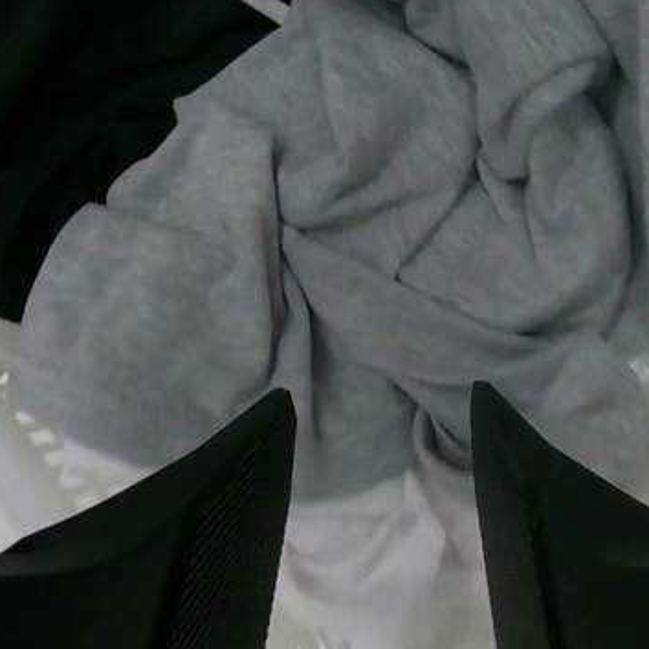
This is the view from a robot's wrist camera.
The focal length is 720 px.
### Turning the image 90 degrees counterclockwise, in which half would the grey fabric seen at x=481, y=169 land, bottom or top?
top

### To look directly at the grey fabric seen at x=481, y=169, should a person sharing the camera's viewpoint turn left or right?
right

